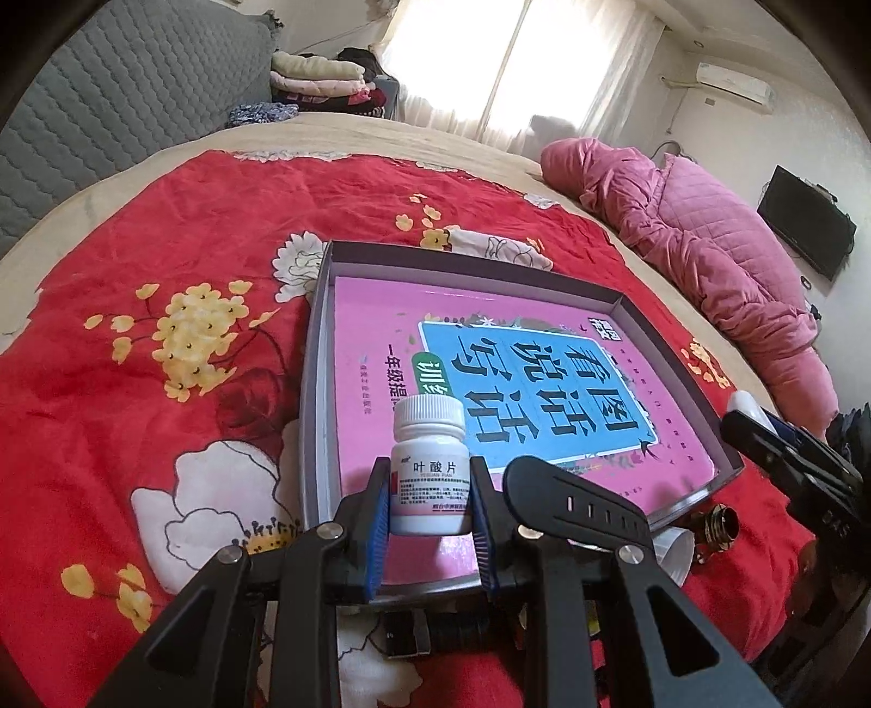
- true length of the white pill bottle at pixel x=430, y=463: 46 mm
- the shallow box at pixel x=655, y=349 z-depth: 272 mm
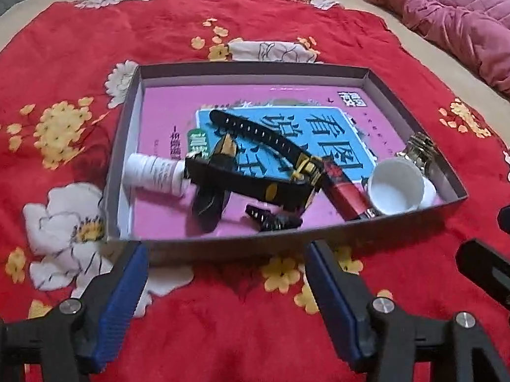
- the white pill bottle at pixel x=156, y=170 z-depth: 217 mm
